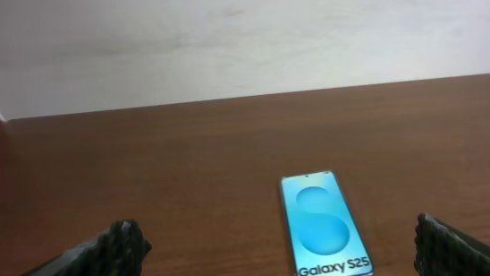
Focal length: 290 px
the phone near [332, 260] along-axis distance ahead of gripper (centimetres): 11.7
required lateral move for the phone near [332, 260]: right
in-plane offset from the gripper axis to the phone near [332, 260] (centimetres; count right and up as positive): [4.7, -15.2]
